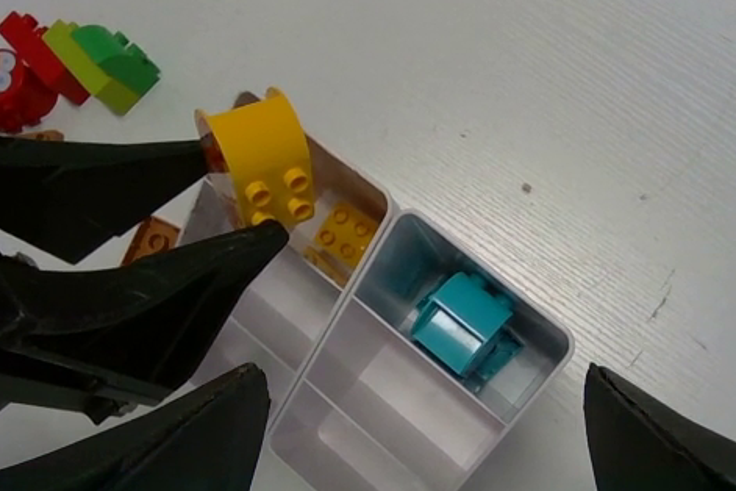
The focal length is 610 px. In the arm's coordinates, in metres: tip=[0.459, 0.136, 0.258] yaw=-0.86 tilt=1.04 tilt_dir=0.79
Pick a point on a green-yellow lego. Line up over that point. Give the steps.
Green-yellow lego: pixel (103, 88)
Going straight down, the gripper lands at: (472, 390)
Offset right in the image ≈ -0.260 m
Offset up in the image ≈ 0.204 m
Image right, in the arm's axes = (cos(yaw), sin(yaw)) = (cos(-0.86), sin(-0.86)) = (0.652, -0.758)
Image up, in the arm's axes = (-sin(yaw), cos(yaw)) = (0.758, 0.652)
Move = offset right × image right + offset up × image up = -0.260 × (0.652, -0.758) + 0.204 × (0.758, 0.652) = (-0.015, 0.330) m
New position = tip + move = (0.459, 0.136) + (-0.015, 0.330) = (0.444, 0.466) m
Distance to move = √((-0.015)² + 0.330²) = 0.330 m
Lined up before moving (within 0.02 m)? 0.330 ≥ 0.02, so no
